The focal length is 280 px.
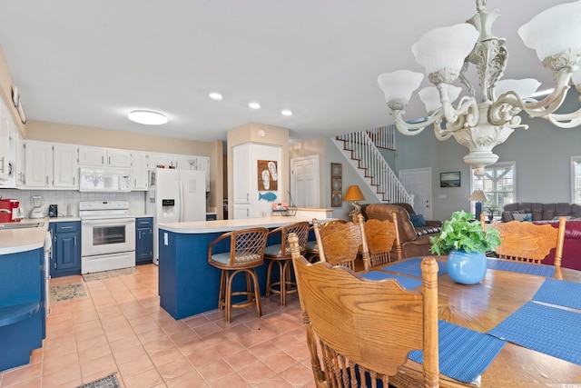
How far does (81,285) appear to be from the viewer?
12.9ft

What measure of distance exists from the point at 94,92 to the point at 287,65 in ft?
7.71

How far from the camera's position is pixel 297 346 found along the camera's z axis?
226 cm

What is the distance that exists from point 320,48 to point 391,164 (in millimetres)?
7036

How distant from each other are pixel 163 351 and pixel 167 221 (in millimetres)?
3259

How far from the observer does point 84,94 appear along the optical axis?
3.38 meters

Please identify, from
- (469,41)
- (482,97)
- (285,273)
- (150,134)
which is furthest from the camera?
(150,134)

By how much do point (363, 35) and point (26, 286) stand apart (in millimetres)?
3142

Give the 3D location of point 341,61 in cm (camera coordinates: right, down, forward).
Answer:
(48, -124, 265)

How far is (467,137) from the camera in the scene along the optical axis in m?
1.63

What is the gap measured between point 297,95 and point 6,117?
119 inches

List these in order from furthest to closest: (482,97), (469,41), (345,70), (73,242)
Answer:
(73,242), (345,70), (482,97), (469,41)

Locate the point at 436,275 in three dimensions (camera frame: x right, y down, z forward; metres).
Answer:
(0.28, 0.16, 0.54)

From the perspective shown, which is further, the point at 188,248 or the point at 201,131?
the point at 201,131

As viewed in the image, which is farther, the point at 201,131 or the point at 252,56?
the point at 201,131

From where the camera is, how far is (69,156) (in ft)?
15.3

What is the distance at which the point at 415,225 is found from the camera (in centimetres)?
604

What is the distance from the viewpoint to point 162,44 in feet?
7.68

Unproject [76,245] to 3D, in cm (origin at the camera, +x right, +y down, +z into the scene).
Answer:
(-337, 82, 446)

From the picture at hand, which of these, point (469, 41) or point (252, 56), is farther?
point (252, 56)

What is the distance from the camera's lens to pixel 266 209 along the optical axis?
4.82 metres

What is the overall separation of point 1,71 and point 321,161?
4.67 meters

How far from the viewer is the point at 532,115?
4.55 ft
